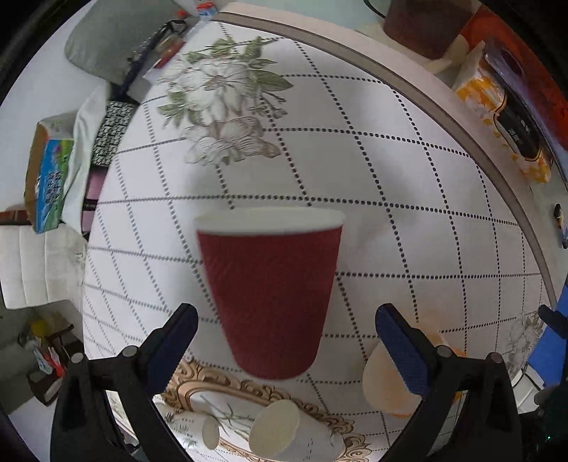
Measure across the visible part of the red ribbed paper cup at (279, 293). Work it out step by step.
True size ≈ 6.5 cm
Edge pixels: (211, 292), (330, 294)
Size in the image = √((330 - 211)² + (294 - 292)²) = 119 px
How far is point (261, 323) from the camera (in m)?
0.10
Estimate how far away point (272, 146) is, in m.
0.17
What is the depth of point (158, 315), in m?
0.20
